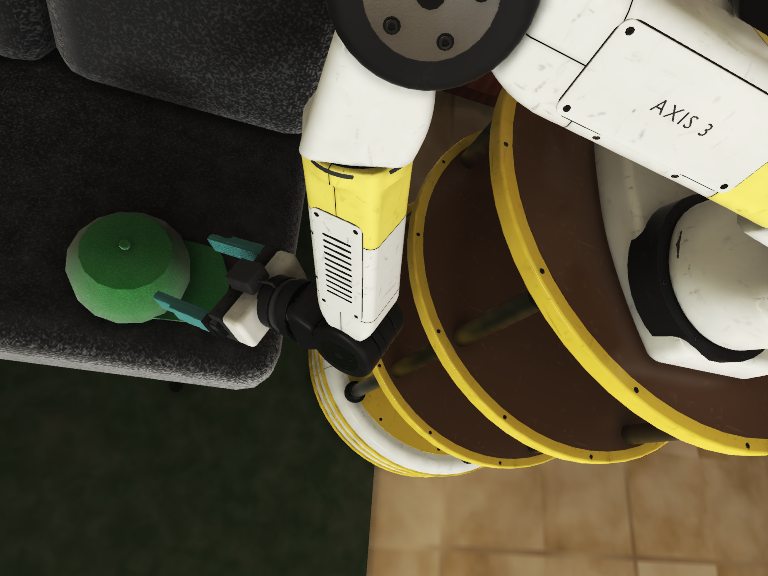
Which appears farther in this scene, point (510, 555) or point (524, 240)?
point (510, 555)

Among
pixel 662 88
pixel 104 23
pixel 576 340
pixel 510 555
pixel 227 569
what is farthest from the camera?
pixel 510 555

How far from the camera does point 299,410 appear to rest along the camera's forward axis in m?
1.262

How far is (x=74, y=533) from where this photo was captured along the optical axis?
40.56 inches

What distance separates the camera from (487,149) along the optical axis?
30.45 inches

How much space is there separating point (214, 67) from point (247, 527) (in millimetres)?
945

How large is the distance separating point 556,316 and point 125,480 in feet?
3.316

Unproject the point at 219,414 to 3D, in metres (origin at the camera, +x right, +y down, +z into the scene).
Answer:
(-0.387, 0.298, 1.198)

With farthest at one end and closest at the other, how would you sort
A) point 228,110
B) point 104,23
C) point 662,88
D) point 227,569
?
1. point 227,569
2. point 228,110
3. point 104,23
4. point 662,88

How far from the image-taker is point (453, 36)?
0.245m

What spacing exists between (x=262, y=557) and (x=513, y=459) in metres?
0.611

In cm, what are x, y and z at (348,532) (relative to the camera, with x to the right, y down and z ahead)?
(-8.4, 57.7, 120.2)

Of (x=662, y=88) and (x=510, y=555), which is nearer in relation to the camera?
(x=662, y=88)

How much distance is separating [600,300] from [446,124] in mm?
1390

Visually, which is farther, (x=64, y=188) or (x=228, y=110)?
(x=228, y=110)

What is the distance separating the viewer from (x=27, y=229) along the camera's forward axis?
0.759 metres

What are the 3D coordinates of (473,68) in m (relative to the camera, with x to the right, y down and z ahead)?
(0.045, -0.111, 0.257)

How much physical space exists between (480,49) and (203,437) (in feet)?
3.700

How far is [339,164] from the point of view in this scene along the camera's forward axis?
0.330 meters

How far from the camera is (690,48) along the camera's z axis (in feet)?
0.819

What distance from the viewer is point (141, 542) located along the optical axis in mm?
1062

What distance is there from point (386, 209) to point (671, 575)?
64.00 inches

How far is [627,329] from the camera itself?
1.691 ft
